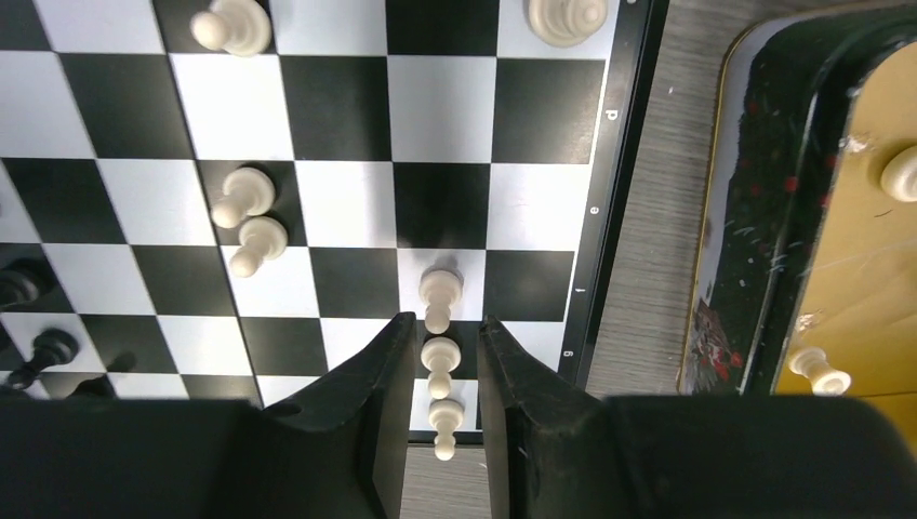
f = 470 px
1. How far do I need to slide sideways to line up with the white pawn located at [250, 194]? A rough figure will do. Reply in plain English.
To line the gripper up with the white pawn located at [250, 194], it needs to move 6 cm left.
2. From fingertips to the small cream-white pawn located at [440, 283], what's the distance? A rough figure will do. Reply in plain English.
Distance from the claw tips to the small cream-white pawn located at [440, 283] is estimated at 2 cm.
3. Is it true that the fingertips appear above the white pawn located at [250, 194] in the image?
No.
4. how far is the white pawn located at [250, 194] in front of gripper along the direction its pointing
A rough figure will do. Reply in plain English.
The fingertips would draw even with the white pawn located at [250, 194] after a forward move of 3 cm.
